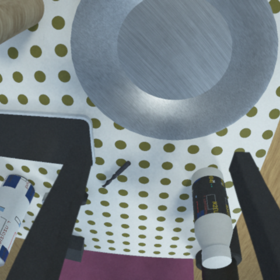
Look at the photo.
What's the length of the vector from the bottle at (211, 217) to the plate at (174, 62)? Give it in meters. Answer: The distance is about 0.160 meters.
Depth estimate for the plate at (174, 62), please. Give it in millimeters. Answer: The plate at (174, 62) sits about 232 millimeters away.
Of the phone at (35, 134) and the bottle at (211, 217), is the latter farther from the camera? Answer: no
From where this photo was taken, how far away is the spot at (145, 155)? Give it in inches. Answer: Roughly 12.2 inches from the viewpoint.
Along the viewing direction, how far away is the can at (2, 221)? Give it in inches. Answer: Looks like 11.4 inches.
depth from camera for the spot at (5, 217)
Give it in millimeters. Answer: Roughly 296 millimeters.
